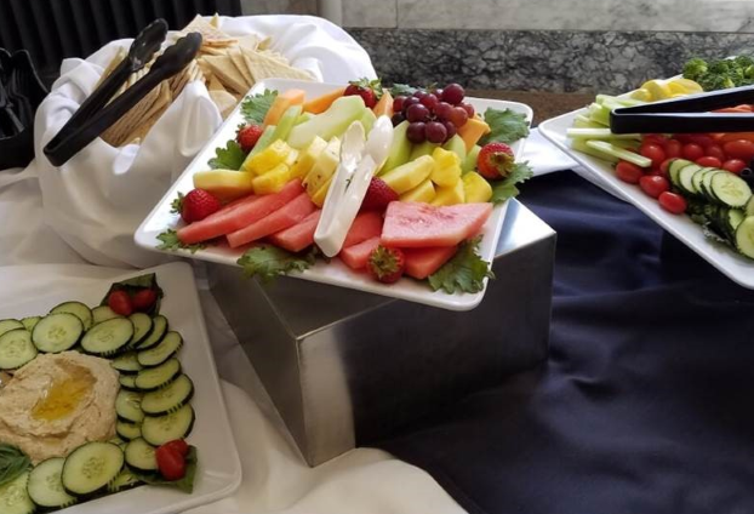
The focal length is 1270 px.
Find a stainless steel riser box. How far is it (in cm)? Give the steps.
Location: (388, 342)
Endpoints: (257, 371), (548, 306)
Apparent size = √((548 − 257)² + (371 − 306)²) = 298 px
Real size ≈ 28.9 cm
Depth = focal length × real size / apparent size = 1270 × 28.9 / 298 = 123.2 cm
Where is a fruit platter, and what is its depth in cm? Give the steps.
Location: (353, 188)
Endpoints: (153, 210), (527, 177)
Apparent size = √((527 − 153)² + (210 − 177)²) = 375 px
Real size ≈ 36.2 cm
Depth = focal length × real size / apparent size = 1270 × 36.2 / 375 = 122.6 cm
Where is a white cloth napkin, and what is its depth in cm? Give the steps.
Location: (170, 144)
Endpoints: (44, 215), (332, 26)
Apparent size = √((332 − 44)² + (215 − 26)²) = 344 px
Real size ≈ 39.2 cm
Depth = focal length × real size / apparent size = 1270 × 39.2 / 344 = 144.7 cm
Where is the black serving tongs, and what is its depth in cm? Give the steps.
Location: (121, 104)
Endpoints: (47, 158), (198, 33)
Apparent size = √((198 − 47)² + (158 − 33)²) = 196 px
Real size ≈ 21.7 cm
Depth = focal length × real size / apparent size = 1270 × 21.7 / 196 = 140.6 cm
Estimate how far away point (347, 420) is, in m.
1.229
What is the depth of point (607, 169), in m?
1.361
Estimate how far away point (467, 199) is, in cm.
122.7
